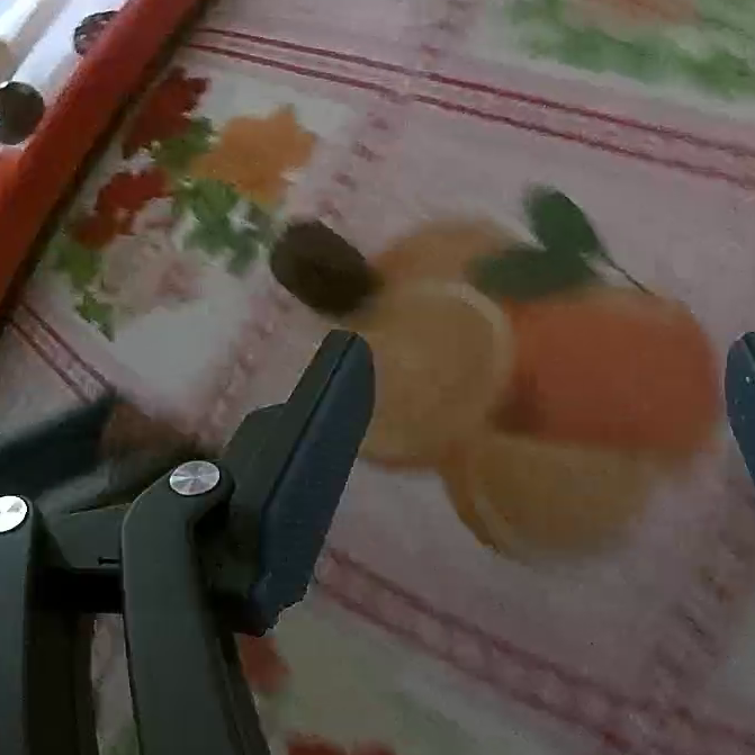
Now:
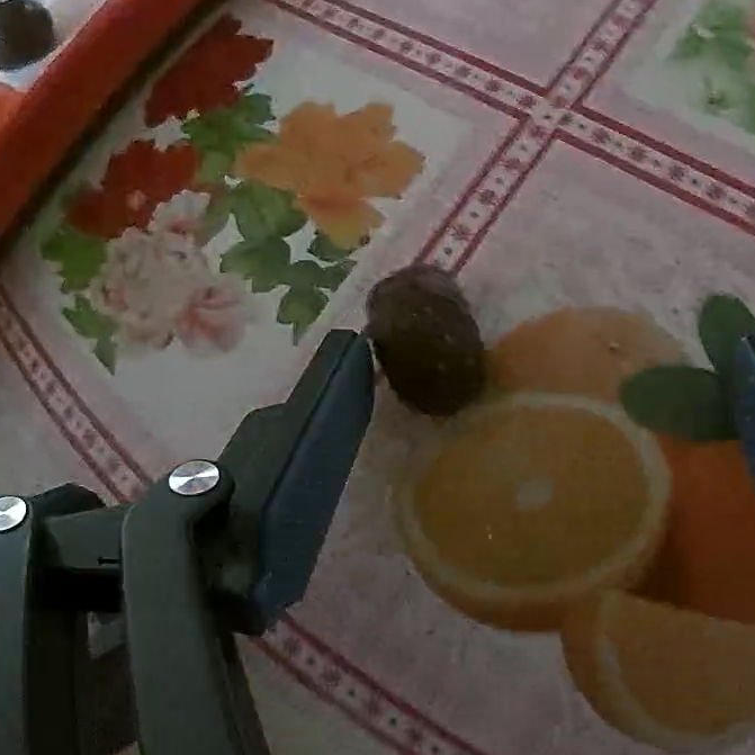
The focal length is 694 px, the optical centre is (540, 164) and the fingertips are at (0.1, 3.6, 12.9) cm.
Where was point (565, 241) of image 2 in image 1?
[423, 174]
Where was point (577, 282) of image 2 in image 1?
[434, 202]
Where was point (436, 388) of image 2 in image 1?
[332, 299]
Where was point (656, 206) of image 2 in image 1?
[493, 135]
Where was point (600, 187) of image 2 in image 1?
[449, 130]
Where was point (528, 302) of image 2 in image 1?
[397, 222]
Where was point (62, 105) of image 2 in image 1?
[54, 156]
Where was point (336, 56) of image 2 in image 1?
[254, 78]
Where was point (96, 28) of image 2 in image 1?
[70, 95]
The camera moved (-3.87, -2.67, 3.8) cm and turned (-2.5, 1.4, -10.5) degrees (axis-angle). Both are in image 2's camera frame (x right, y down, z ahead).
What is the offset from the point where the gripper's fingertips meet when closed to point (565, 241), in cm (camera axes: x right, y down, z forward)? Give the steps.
Match in image 1: (423, 174)
Lens distortion: small
Corrected for the turn = (423, 174) rotated by (2.5, -1.4, 10.5) degrees = (408, 121)
Disparity in x = 408 - 565 = -157 px
Pixels from centre = 408 - 540 = -132 px
Depth = (focal length * move right - pixels from centre * move ahead) / disparity = (694 * (-3.87) - (-132) * 3.8) / (-157) = (-2685.78 - (-501.6)) / (-157) = -2184.18 / (-157) = 13.9 cm
Right of the camera = (x - centre x) * depth / focal length = (565 - 540) * 13.9 / 694 = 0.5 cm
Down from the camera = (y - centre y) * depth / focal length = (241 - 164) * 13.9 / 694 = 1.5 cm
Offset = (right, down, depth) - fingertips = (0.5, 1.5, 13.9) - (0.1, 3.6, 12.9) = (0.4, -2.1, 1.0) cm
If I closed now, would that point be between the fingertips? maybe
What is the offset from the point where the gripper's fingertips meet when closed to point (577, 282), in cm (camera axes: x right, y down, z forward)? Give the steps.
Match in image 1: (434, 202)
Lens distortion: small
Corrected for the turn = (434, 202) rotated by (2.5, -1.4, 10.5) degrees = (414, 150)
Disparity in x = 414 - 577 = -163 px
Pixels from centre = 414 - 540 = -126 px
Depth = (focal length * move right - pixels from centre * move ahead) / disparity = (694 * (-3.87) - (-126) * 3.8) / (-163) = (-2685.78 - (-478.8)) / (-163) = -2206.98 / (-163) = 13.5 cm
Right of the camera = (x - centre x) * depth / focal length = (577 - 540) * 13.5 / 694 = 0.7 cm
Down from the camera = (y - centre y) * depth / focal length = (282 - 164) * 13.5 / 694 = 2.3 cm
Offset = (right, down, depth) - fingertips = (0.7, 2.3, 13.5) - (0.1, 3.6, 12.9) = (0.6, -1.3, 0.6) cm
If I closed now, would that point be between the fingertips? maybe
